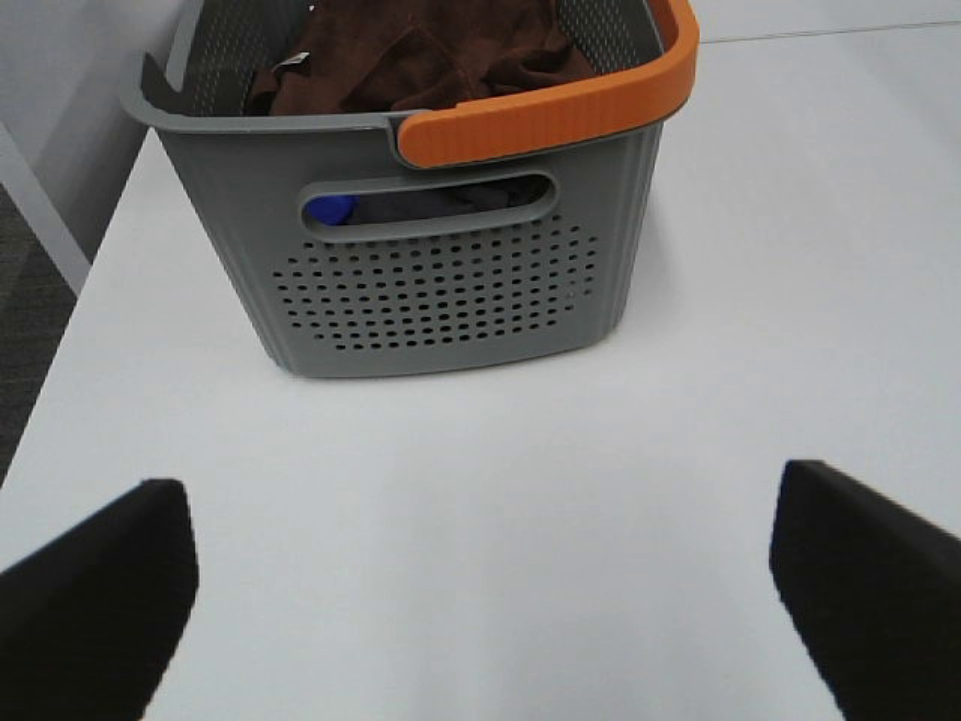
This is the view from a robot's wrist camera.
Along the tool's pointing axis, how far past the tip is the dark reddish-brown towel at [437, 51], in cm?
Roughly 41.9 cm.
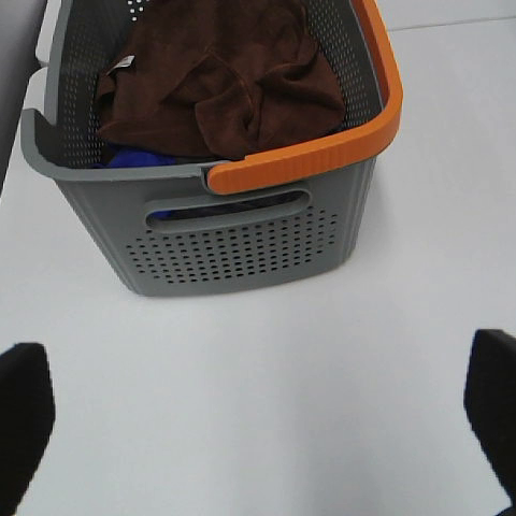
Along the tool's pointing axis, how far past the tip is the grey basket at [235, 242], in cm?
Roughly 28.8 cm.
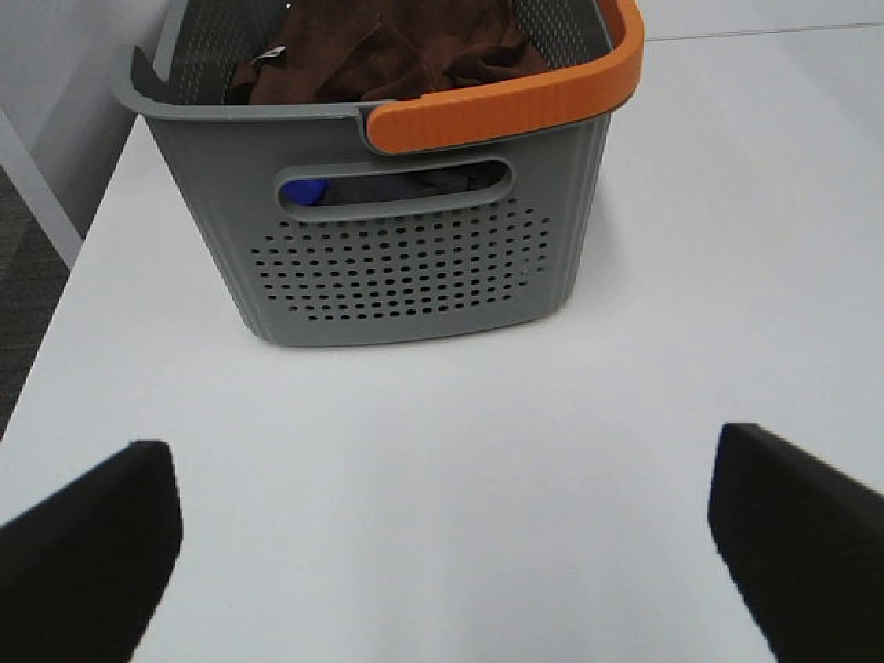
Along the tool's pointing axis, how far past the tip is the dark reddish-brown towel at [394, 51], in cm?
Roughly 41.8 cm.
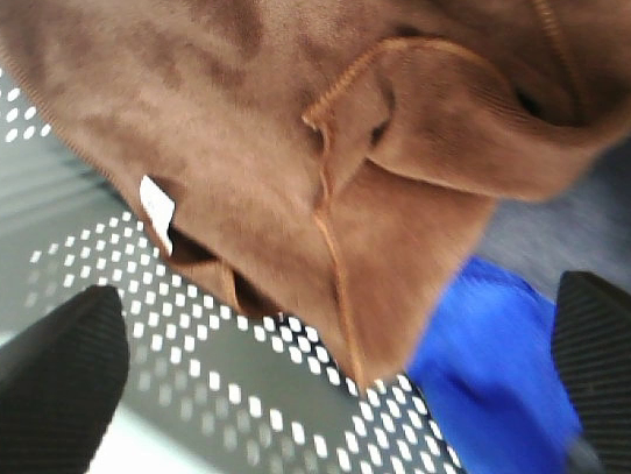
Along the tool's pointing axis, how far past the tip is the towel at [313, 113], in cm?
Roughly 8.4 cm.
